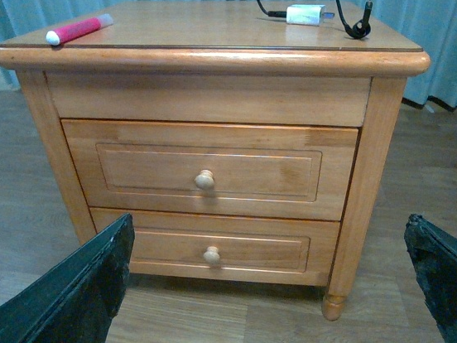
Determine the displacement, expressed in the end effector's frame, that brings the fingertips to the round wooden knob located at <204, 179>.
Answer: left 5.0 cm, down 18.1 cm, forward 27.6 cm
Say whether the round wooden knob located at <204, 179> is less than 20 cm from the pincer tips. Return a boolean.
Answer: false
